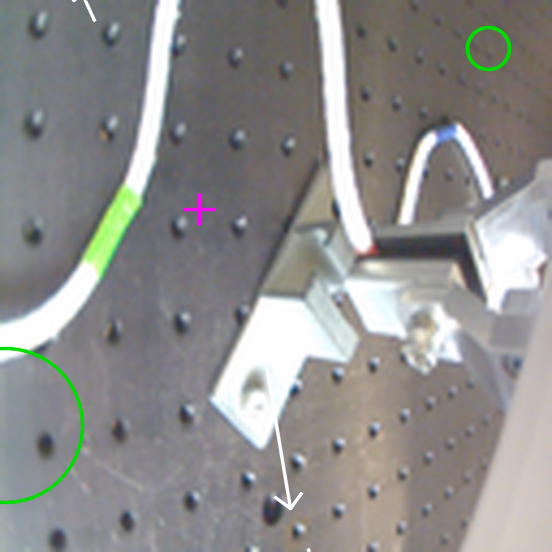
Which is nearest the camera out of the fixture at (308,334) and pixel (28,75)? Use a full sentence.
From the camera's viewpoint, the closer of the fixture at (308,334) and pixel (28,75) is pixel (28,75).
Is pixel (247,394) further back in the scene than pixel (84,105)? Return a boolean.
True
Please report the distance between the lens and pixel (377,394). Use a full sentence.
The depth of pixel (377,394) is 21.7 cm.
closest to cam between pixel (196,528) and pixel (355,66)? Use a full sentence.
Of pixel (196,528) and pixel (355,66), nearest the camera position is pixel (196,528).
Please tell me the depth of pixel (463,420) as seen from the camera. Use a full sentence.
From where the picture was taken, pixel (463,420) is about 27.1 cm away.
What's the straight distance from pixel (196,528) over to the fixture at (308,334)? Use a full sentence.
The straight-line distance between pixel (196,528) and the fixture at (308,334) is 6.9 cm.
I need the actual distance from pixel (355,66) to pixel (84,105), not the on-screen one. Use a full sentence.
From pixel (355,66) to pixel (84,105) it is 13.1 cm.
